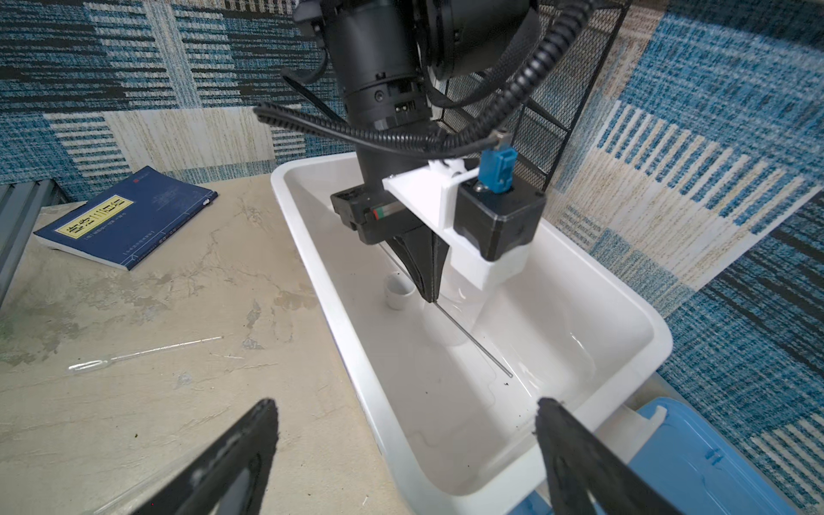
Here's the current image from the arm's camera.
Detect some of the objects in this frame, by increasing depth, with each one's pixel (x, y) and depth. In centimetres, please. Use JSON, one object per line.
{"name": "blue plastic container", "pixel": [686, 461], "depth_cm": 32.0}
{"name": "blue book", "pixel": [121, 225], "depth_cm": 43.3}
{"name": "black wire mesh rack", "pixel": [542, 129], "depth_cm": 49.4}

